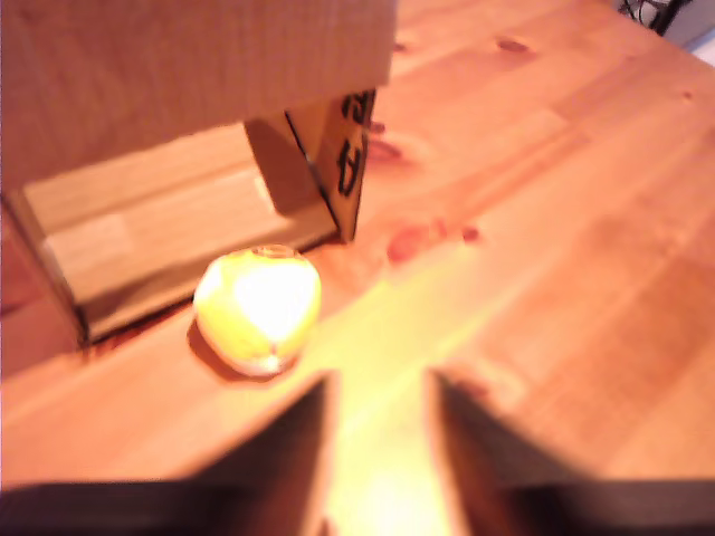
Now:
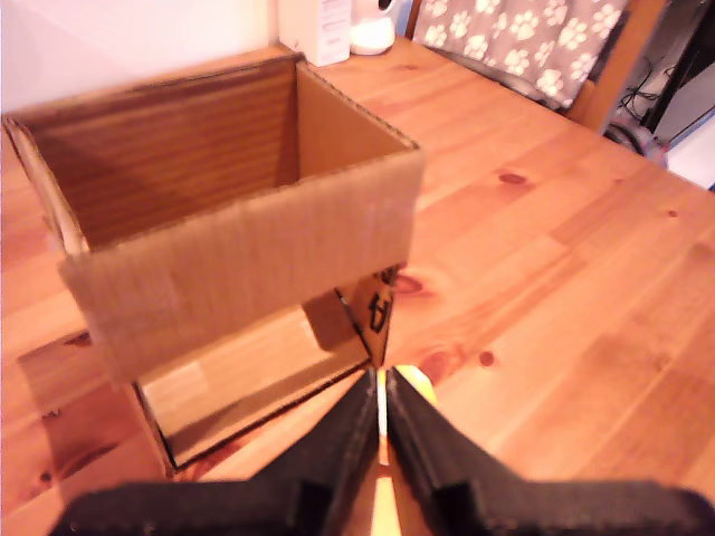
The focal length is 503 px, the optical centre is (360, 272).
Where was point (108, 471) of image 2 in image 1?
[8, 339]
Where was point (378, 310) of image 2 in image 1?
[348, 165]
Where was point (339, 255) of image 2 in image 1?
[289, 49]
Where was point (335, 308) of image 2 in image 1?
[298, 167]
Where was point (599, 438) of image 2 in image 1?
[593, 323]
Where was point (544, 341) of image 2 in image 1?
[538, 219]
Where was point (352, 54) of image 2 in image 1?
out of view
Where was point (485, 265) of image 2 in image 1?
[475, 136]
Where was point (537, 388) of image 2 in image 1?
[527, 268]
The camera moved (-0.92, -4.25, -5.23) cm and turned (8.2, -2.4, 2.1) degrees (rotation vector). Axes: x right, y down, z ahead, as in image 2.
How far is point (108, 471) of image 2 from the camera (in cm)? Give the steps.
Match in image 1: (8, 339)
Lens distortion: small
Corrected for the turn = (8, 339) rotated by (-8.2, 2.4, -2.1) degrees = (32, 424)
Parallax in x = 32 − 108 = -76 px
Pixels from centre = 32 − 360 = -328 px
Depth = (focal length × move right − pixels from centre × move ahead) ÷ parallax = (503 × (-0.92) − (-328) × (-5.23)) ÷ (-76) = (-462.76 − 1715.44) ÷ (-76) = -2178.2 ÷ (-76) = 28.7 cm
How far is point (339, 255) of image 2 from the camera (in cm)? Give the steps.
Match in image 1: (289, 49)
Lens distortion: small
Corrected for the turn = (289, 49) rotated by (-8.2, 2.4, -2.1) degrees = (307, 134)
Parallax in y = 134 − 255 = -121 px
Pixels from centre = 134 − 272 = -138 px
Depth = (focal length × move down − pixels from centre × move ahead) ÷ parallax = (503 × (-4.25) − (-138) × (-5.23)) ÷ (-121) = (-2137.75 − 721.74) ÷ (-121) = -2859.49 ÷ (-121) = 23.6 cm
